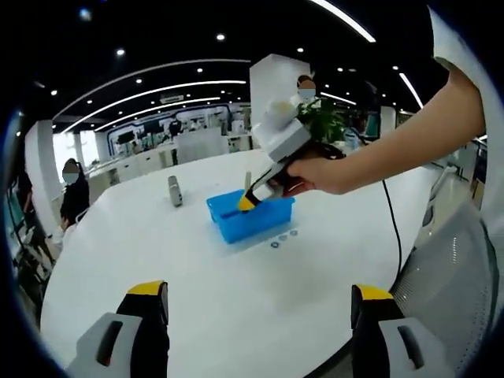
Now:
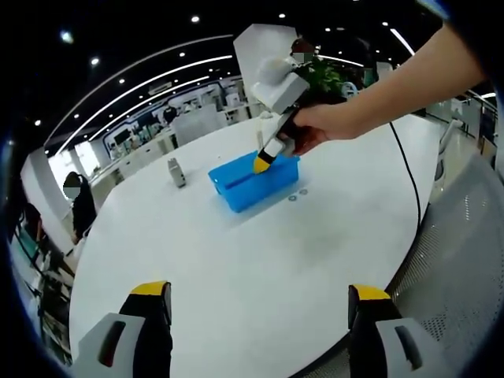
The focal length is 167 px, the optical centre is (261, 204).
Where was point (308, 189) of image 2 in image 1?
[298, 230]
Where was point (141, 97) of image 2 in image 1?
[152, 103]
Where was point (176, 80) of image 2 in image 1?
[188, 95]
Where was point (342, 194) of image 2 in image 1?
[330, 239]
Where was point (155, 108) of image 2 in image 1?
[163, 117]
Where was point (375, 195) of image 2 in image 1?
[361, 242]
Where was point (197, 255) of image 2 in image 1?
[185, 277]
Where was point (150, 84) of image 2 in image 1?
[163, 92]
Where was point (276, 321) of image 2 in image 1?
[257, 349]
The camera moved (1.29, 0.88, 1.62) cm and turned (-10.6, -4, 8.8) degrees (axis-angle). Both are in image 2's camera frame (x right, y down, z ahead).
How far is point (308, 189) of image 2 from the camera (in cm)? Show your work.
In image 1: (298, 230)
Lens distortion: small
With the camera's turn undone = (298, 230) rotated by (10.6, 4, -8.8) degrees = (311, 192)
Disparity in x = 311 - 308 = 3 px, too small to triangulate
Depth ≈ 32.0 cm
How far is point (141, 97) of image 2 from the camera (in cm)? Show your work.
In image 1: (152, 103)
Lens distortion: too large to triangulate
Depth ≈ 322.4 cm
